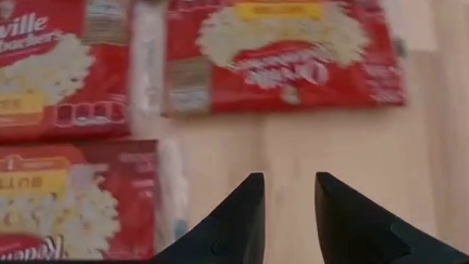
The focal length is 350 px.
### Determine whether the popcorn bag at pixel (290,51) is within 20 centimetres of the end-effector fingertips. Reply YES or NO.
YES

